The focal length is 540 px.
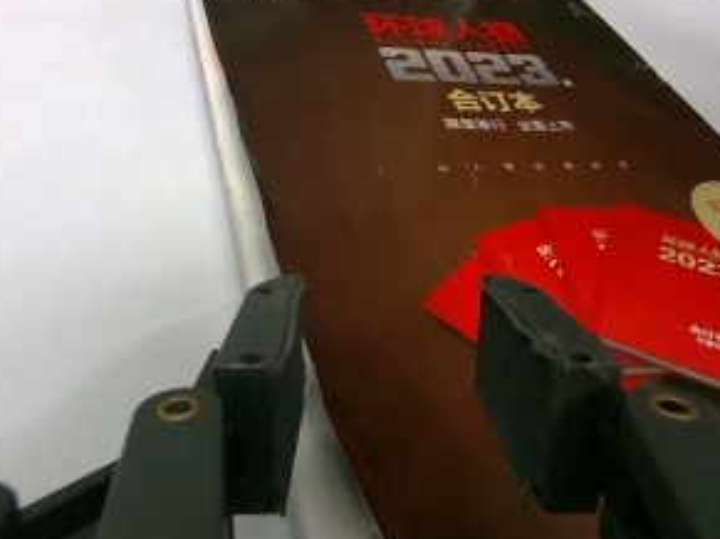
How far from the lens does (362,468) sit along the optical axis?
112 mm

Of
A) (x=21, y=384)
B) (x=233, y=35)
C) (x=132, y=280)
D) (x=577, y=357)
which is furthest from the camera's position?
(x=233, y=35)

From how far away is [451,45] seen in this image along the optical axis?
23.6cm

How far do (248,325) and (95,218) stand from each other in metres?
0.086

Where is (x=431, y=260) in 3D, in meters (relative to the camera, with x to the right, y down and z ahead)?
(0.020, -0.002, 0.154)

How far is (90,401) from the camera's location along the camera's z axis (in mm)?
112

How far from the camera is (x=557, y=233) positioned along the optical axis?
0.173 metres

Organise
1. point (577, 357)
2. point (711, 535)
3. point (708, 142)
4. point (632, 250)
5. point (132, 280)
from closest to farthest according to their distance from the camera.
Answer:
point (711, 535) → point (577, 357) → point (132, 280) → point (632, 250) → point (708, 142)

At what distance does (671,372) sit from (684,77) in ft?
0.644

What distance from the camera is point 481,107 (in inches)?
8.25

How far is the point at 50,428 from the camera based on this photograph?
10.7cm

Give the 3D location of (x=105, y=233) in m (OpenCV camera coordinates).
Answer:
(-0.067, -0.009, 0.140)

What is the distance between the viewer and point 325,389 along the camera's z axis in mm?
121

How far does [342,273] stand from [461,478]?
5.9cm

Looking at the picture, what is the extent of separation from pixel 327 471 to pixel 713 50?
12.96 inches

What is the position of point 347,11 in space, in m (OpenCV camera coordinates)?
(-0.006, -0.113, 0.236)

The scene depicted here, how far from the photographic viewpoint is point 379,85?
20.4cm

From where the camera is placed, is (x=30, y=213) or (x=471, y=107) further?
(x=471, y=107)

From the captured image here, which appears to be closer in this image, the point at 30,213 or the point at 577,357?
the point at 577,357

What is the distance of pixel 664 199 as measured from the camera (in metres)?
0.198

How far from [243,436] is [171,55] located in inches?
6.71

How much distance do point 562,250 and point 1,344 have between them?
0.503 ft

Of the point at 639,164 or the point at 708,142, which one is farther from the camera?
the point at 708,142
